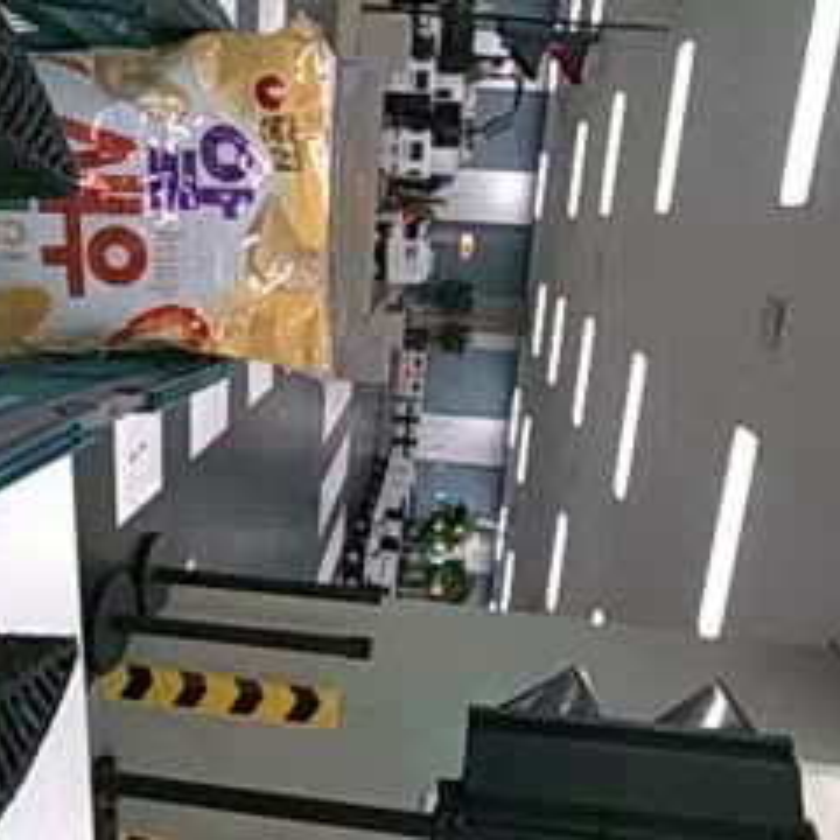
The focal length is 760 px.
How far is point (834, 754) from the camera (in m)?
2.34
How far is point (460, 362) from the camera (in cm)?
1189.0
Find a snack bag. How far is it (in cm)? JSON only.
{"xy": [176, 257], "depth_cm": 37.6}
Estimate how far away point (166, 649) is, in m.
2.64
